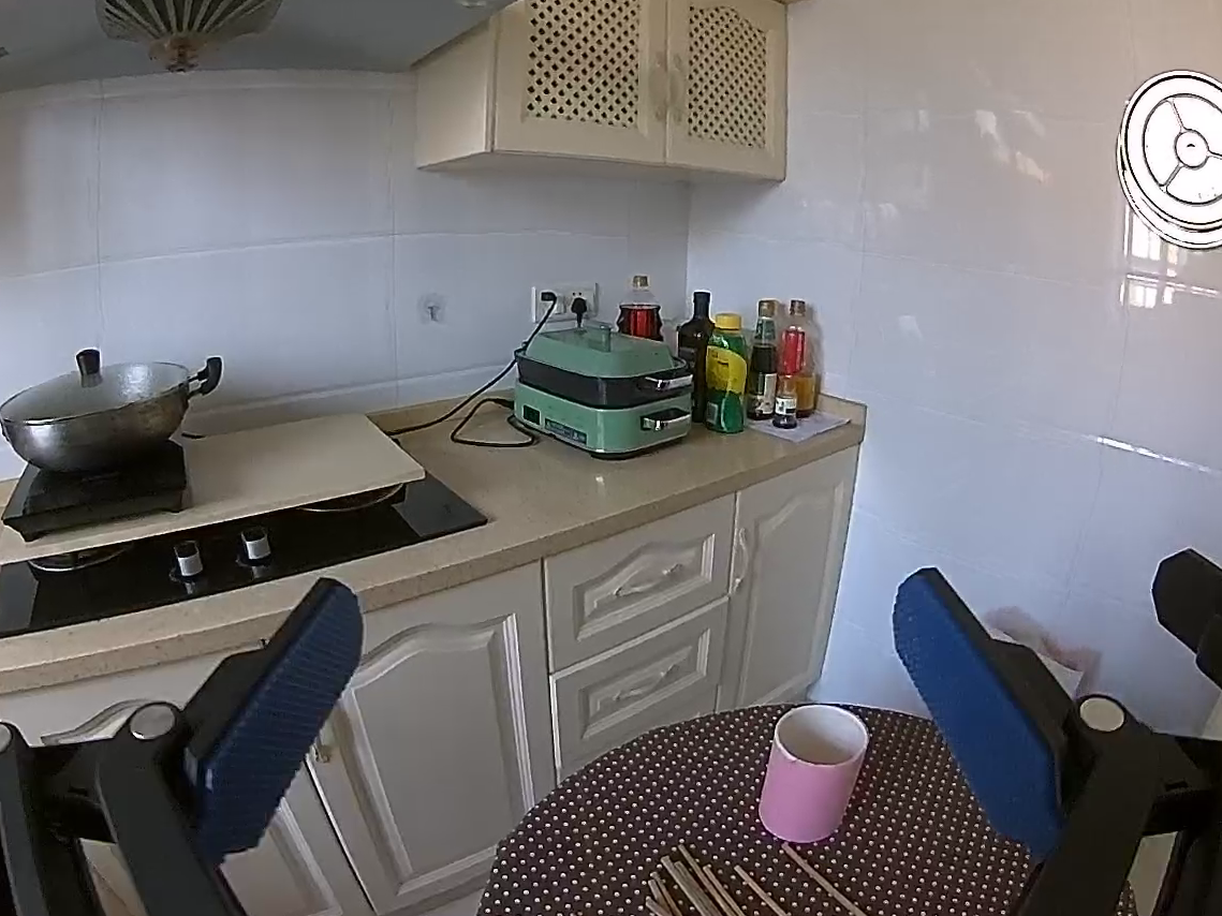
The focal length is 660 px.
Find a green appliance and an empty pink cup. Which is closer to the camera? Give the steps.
Green appliance: pixel (605, 400), depth ≈ 113.0 cm
Empty pink cup: pixel (811, 771), depth ≈ 45.0 cm
Compare the depths: 45.0 < 113.0
Closer: empty pink cup
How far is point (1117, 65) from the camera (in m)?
0.819
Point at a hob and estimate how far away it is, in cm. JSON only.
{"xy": [230, 557], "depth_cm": 73.8}
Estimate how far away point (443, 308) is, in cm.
132.6
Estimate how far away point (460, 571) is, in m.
0.813
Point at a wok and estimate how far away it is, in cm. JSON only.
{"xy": [88, 417], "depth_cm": 62.7}
